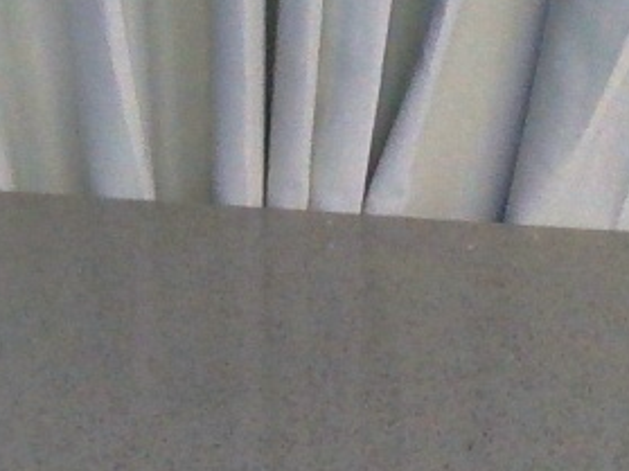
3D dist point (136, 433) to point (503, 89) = 350 millimeters
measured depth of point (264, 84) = 648 millimeters
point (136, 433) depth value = 458 millimeters
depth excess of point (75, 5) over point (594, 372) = 111 millimeters
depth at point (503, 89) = 640 millimeters
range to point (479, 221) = 690 millimeters
